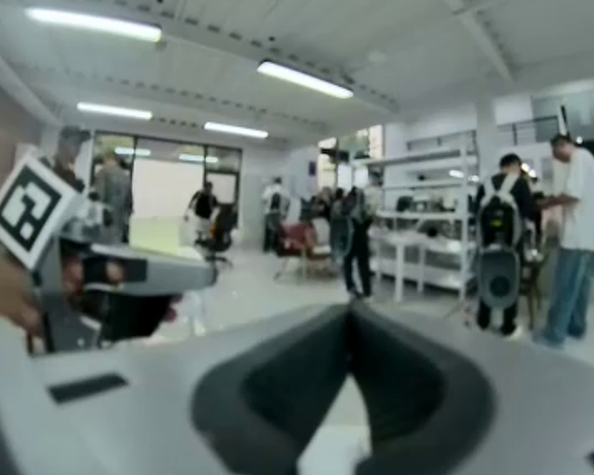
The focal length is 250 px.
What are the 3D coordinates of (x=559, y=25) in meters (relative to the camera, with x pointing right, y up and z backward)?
(2.473, 1.931, -0.994)

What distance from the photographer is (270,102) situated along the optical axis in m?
4.073

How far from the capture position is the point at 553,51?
1362 millimetres

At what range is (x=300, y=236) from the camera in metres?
3.939

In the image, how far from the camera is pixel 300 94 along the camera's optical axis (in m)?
3.656

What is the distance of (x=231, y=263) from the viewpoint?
4921 mm

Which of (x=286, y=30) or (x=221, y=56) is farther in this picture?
(x=221, y=56)

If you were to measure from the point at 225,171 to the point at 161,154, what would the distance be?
1.520m

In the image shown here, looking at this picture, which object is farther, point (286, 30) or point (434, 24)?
point (286, 30)

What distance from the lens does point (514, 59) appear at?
1756 millimetres

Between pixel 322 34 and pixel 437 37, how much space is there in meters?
1.258

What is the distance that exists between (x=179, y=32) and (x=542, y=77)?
165.71 inches

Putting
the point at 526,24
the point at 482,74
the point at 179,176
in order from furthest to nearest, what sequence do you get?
the point at 179,176 → the point at 482,74 → the point at 526,24

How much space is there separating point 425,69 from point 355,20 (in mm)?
1329

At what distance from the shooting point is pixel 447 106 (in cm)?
289.3

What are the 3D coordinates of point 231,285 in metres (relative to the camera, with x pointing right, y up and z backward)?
(-0.962, -0.710, -3.806)

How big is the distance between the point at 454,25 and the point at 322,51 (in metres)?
1.506

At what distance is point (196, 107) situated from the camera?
3964 mm

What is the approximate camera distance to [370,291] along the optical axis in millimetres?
2983

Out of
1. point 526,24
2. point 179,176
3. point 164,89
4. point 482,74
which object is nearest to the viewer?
point 526,24

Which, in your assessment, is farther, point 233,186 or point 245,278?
point 233,186

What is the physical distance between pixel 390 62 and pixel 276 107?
2467 millimetres

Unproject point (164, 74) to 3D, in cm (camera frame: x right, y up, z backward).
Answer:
(-205.0, 223.6, -306.6)
